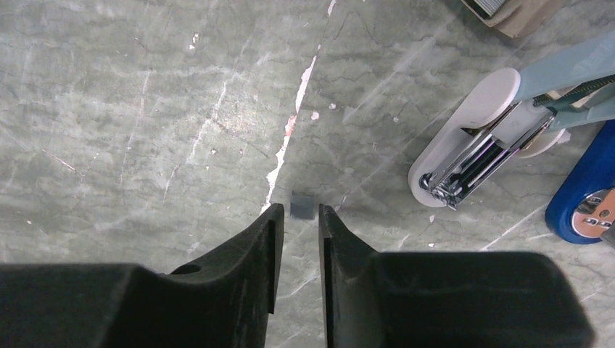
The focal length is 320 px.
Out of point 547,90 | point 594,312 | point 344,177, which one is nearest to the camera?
point 547,90

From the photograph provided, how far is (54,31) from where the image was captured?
130 millimetres

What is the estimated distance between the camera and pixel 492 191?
15.5 centimetres

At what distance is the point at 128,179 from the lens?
16.1cm

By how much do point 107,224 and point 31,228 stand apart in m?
0.05

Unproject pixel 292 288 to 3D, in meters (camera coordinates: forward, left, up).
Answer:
(0.192, 0.013, -0.071)

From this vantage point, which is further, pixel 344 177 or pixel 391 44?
pixel 344 177

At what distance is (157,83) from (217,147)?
3.8 centimetres

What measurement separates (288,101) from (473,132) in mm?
78

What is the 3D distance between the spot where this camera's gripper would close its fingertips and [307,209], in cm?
1.6

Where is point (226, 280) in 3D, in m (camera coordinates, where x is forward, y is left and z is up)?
(0.063, 0.017, -0.022)

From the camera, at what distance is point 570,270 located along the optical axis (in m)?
0.18

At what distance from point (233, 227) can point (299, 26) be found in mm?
107

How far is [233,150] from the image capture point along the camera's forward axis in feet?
0.50

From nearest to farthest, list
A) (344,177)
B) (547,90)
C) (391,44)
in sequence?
(547,90) → (391,44) → (344,177)

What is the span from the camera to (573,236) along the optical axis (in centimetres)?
15.5

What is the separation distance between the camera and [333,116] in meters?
0.14

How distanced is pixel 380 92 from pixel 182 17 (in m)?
0.09

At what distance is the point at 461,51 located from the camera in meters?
0.13

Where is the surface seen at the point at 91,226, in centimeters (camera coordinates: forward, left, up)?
(17.7, 12.6, -3.1)

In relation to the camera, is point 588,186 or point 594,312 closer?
point 588,186

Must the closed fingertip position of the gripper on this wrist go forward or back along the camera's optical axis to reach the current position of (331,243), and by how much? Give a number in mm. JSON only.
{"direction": "back", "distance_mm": 53}

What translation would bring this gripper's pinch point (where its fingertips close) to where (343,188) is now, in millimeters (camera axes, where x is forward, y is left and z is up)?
(9, -21, 11)

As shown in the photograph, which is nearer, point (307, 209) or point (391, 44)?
point (391, 44)

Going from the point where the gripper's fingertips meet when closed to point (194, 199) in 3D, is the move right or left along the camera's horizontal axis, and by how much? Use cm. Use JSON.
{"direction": "left", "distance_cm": 5.7}

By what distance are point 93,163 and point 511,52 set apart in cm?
19.9

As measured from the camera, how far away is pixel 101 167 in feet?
0.52
